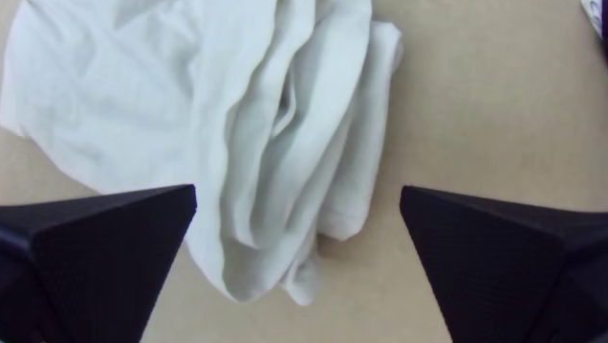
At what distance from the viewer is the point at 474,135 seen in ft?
0.655

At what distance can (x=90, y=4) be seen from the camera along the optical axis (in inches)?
6.37

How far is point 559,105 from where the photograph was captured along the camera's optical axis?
0.632 feet

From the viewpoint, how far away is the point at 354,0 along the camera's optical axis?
157mm

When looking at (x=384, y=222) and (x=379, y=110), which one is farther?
(x=384, y=222)

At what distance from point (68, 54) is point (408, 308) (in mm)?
287

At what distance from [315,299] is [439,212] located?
0.153m

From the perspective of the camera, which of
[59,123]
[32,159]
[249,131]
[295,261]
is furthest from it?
[32,159]

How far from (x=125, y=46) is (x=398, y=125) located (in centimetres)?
17.7

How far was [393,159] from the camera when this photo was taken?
205 millimetres

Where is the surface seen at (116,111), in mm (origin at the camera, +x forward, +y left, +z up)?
(173, 113, 32)

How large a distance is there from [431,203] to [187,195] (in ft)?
0.243

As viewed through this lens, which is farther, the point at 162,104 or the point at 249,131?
the point at 162,104

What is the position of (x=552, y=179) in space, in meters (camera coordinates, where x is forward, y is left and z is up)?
(0.196, -0.185, -0.016)

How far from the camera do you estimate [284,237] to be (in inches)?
5.96

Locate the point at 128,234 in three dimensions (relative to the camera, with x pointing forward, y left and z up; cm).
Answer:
(7.1, 4.2, -1.7)

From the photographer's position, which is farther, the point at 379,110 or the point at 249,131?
the point at 379,110

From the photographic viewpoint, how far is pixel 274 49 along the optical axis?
13.7cm

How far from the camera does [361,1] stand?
0.514 feet

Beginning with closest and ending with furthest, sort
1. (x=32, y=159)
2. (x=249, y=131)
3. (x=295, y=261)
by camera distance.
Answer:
(x=249, y=131) → (x=295, y=261) → (x=32, y=159)

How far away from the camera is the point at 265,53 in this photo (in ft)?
0.440

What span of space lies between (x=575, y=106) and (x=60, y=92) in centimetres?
38.1

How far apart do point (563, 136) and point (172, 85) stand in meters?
0.274
